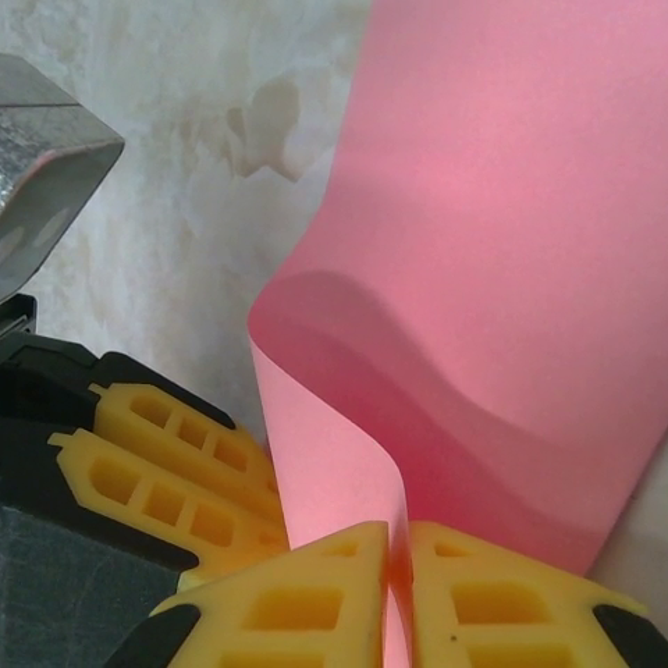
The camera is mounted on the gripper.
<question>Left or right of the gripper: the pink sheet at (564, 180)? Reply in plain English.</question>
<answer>Right, judging by the image.</answer>
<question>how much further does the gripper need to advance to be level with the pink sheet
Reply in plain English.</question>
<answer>Still 0.9 inches.</answer>
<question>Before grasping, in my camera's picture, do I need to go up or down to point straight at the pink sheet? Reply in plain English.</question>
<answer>Head up to aim at the pink sheet.</answer>
